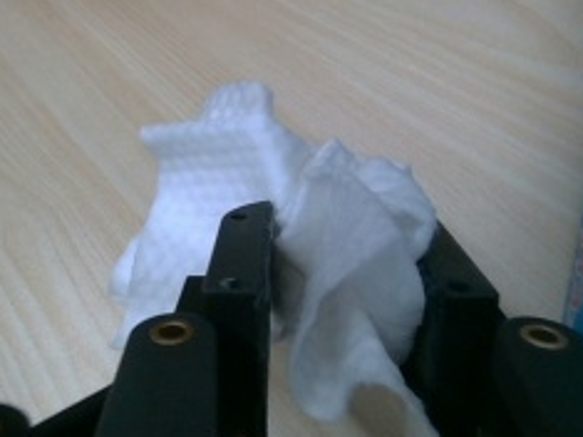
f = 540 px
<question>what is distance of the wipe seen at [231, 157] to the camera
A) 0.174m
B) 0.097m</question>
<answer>B</answer>
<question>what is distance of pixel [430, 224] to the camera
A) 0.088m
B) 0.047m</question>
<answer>A</answer>
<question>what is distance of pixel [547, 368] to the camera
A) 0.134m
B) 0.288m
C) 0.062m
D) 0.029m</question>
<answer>C</answer>
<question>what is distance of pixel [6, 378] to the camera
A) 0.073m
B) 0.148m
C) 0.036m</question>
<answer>B</answer>
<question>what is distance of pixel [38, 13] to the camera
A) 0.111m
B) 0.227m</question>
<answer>B</answer>
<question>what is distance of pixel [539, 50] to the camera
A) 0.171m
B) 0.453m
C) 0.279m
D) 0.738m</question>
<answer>A</answer>
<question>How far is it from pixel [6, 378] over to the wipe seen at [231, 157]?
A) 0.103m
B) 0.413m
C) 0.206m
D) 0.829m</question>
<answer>A</answer>
